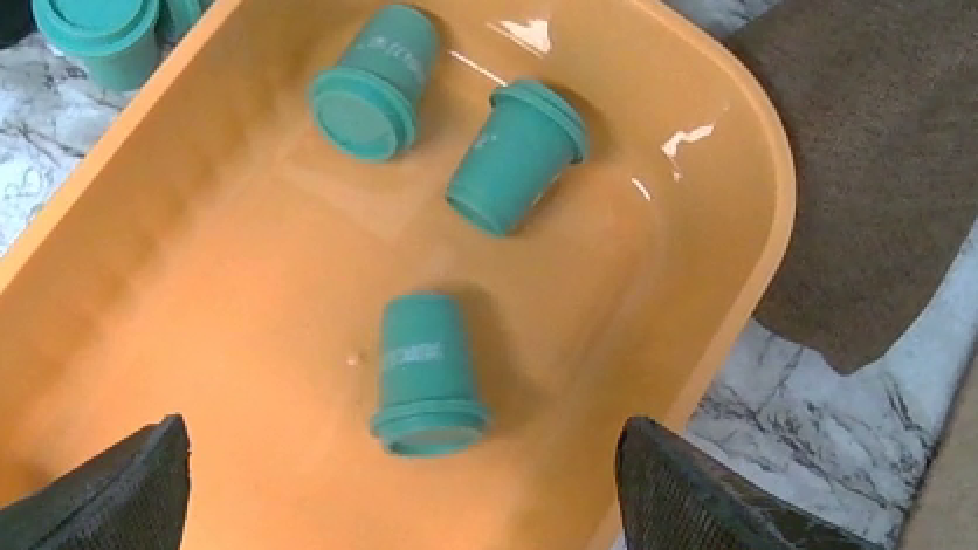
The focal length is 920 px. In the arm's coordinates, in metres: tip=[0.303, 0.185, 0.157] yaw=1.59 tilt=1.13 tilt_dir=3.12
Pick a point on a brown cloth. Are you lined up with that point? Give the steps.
Brown cloth: at (976, 57)
Spot straight below the gripper: (360, 507)
Gap right in the picture ≈ 0.152 m
Gap up in the picture ≈ 0.107 m
Picture right, in the arm's axes = (cos(yaw), sin(yaw)) = (cos(1.59), sin(1.59)) = (-0.019, 1.000)
Picture up, in the arm's axes = (-sin(yaw), cos(yaw)) = (-1.000, -0.019)
Move = gap right × picture right + gap up × picture up = 0.152 × (-0.019, 1.000) + 0.107 × (-1.000, -0.019) = (-0.110, 0.150) m
Target = tip + move = (0.303, 0.185) + (-0.110, 0.150) = (0.193, 0.335) m
Length of the move = √((-0.110)² + 0.150²) = 0.186 m
Lined up (within 0.02 m)? 0.186 ≥ 0.02, so no
